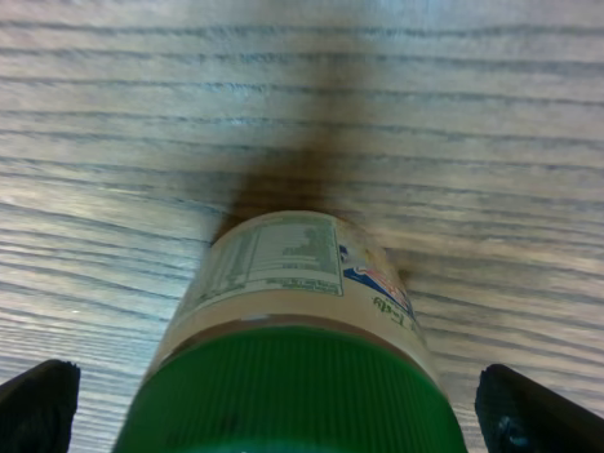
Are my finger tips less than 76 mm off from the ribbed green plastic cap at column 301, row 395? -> yep
